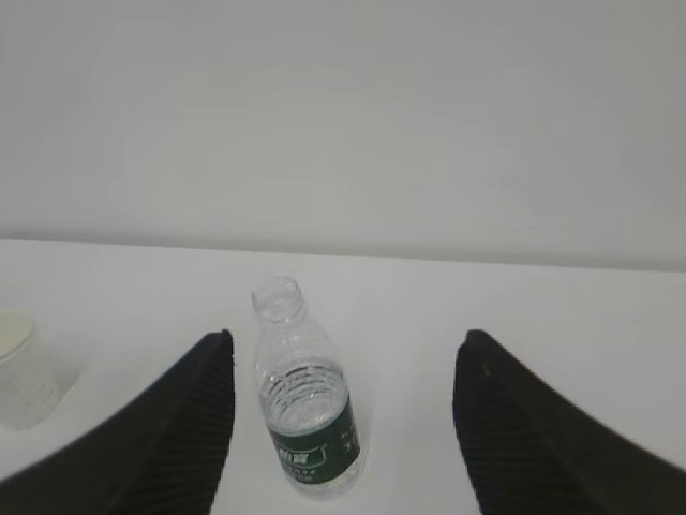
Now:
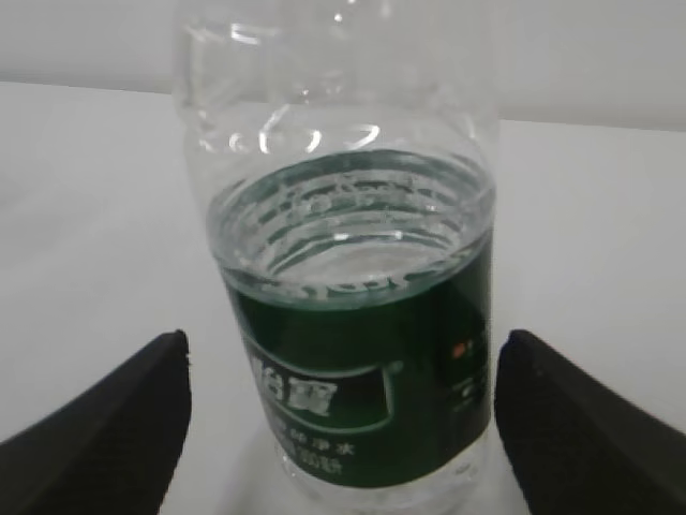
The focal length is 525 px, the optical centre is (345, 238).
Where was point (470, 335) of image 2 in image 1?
[346, 429]
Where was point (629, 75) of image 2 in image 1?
[434, 232]
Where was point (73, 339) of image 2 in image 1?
hidden
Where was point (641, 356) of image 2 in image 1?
[424, 408]
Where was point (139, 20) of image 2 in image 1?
[132, 208]
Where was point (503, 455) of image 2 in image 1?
[370, 460]
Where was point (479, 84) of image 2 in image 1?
[356, 237]
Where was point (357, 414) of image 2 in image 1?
[315, 461]
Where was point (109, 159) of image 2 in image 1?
[140, 317]
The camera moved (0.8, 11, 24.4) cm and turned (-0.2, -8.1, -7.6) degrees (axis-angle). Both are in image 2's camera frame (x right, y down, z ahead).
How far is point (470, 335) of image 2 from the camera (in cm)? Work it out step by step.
In image 1: (346, 429)
Lens distortion: small
Without the rotation = (346, 429) rotated by (0.2, 8.1, 7.6) degrees = (395, 432)
Disparity in y = 432 - 335 = 97 px
Pixels from centre = 432 - 238 = 194 px
Depth = (focal length * move down - pixels from centre * move ahead) / disparity = (525 * 11 - 194 * 24.4) / 97 = (5775 - 4733.6) / 97 = 1041.4 / 97 = 10.7 cm
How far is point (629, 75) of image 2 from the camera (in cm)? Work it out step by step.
In image 1: (434, 232)
Lens distortion: small
Without the rotation = (434, 232) rotated by (0.2, 8.1, 7.6) degrees = (513, 247)
Disparity in y = 247 - 75 = 172 px
Pixels from centre = 247 - 238 = 9 px
Depth = (focal length * move down - pixels from centre * move ahead) / disparity = (525 * 11 - 9 * 24.4) / 172 = (5775 - 219.6) / 172 = 5555.4 / 172 = 32.3 cm
